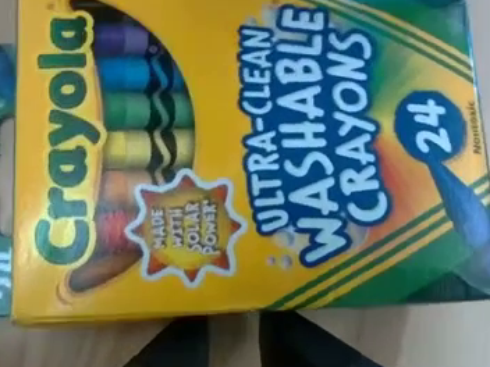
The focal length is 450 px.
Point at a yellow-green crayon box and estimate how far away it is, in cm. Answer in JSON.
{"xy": [254, 175], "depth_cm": 7.5}
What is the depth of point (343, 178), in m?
0.076
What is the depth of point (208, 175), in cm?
7.4
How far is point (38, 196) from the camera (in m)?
0.071
